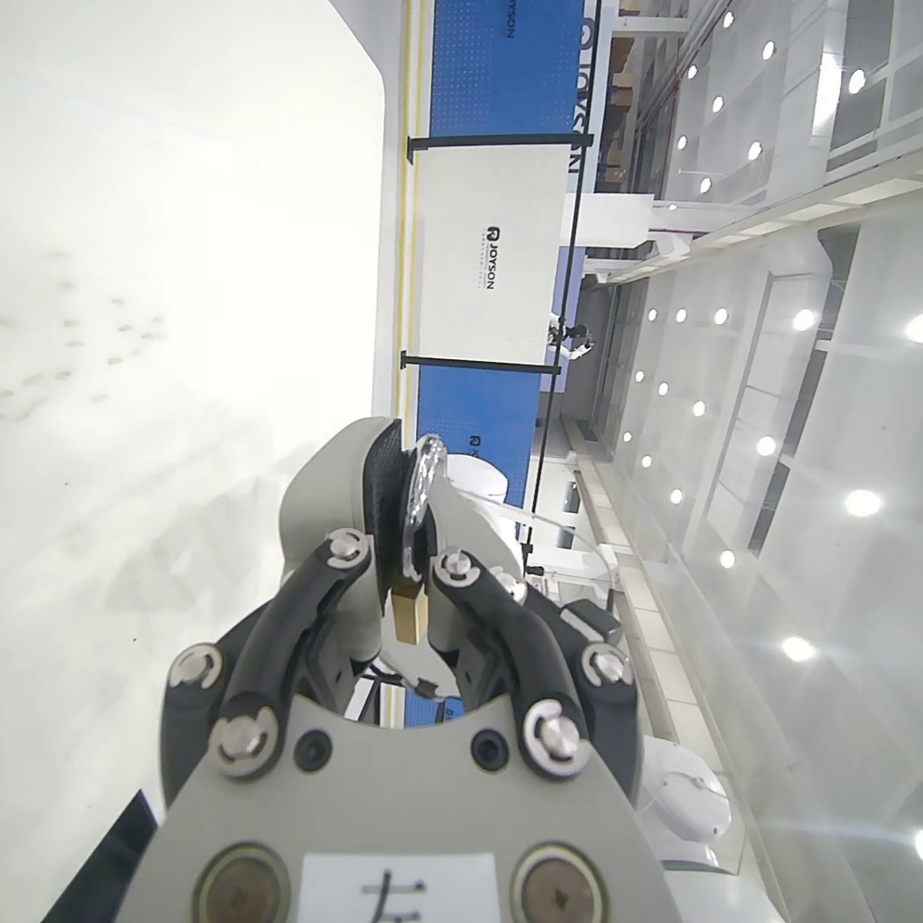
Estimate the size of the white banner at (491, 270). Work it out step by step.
Physical span ≈ 148.4 cm
Endpoints: (490, 360), (493, 146)
Span in the image = √((493 − 490)² + (360 − 146)²) = 214 px
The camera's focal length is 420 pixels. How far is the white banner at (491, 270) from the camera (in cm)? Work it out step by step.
Depth = focal length × physical span / span in the image = 420 × 148.4 / 214 = 291.3 cm
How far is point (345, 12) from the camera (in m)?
1.756
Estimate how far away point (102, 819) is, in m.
0.262
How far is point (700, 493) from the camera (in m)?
5.021
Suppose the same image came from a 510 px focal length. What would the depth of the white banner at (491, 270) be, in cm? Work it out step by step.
Depth = focal length × physical span / span in the image = 510 × 148.4 / 214 = 353.7 cm
